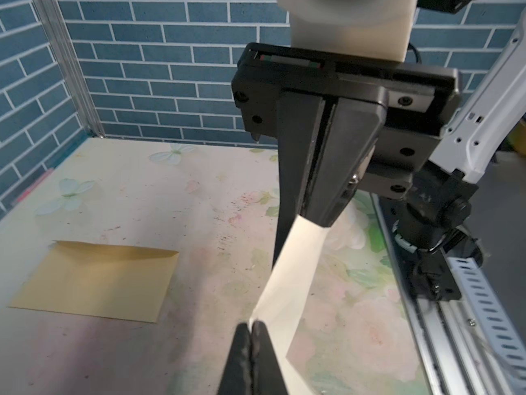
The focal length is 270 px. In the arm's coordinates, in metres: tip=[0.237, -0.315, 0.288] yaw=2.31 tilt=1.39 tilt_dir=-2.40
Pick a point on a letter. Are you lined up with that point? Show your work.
Letter: pixel (291, 268)
Where the gripper would land, going straight down: below the picture
Gap right in the picture ~ 0.018 m
Gap up in the picture ~ 0.021 m
Picture right, in the arm's axes = (cos(yaw), sin(yaw)) = (cos(2.31), sin(2.31)) = (-0.674, 0.739)
Picture up, in the arm's axes = (-sin(yaw), cos(yaw)) = (-0.739, -0.674)
Move = gap right * picture right + gap up * picture up = 0.018 * (-0.674, 0.739) + 0.021 * (-0.739, -0.674) = (-0.028, -0.001) m
New position = tip + move = (0.237, -0.315) + (-0.028, -0.001) = (0.209, -0.316) m
Length of the move = sqrt((-0.028)**2 + (-0.001)**2) = 0.028 m
Lined up (within 0.02 m)? 0.028 >= 0.02, so no
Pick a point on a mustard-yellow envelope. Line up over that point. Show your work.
Mustard-yellow envelope: pixel (97, 280)
Where the gripper would land, going straight down: below the picture
Gap right in the picture ~ -0.238 m
Gap up in the picture ~ 0.209 m
Picture right, in the arm's axes = (cos(yaw), sin(yaw)) = (cos(2.31), sin(2.31)) = (-0.674, 0.739)
Picture up, in the arm's axes = (-sin(yaw), cos(yaw)) = (-0.739, -0.674)
Move = gap right * picture right + gap up * picture up = -0.238 * (-0.674, 0.739) + 0.209 * (-0.739, -0.674) = (0.006, -0.317) m
New position = tip + move = (0.237, -0.315) + (0.006, -0.317) = (0.243, -0.632) m
Length of the move = sqrt(0.006**2 + (-0.317)**2) = 0.317 m
Lined up before the move (within 0.02 m)? 0.317 >= 0.02, so no
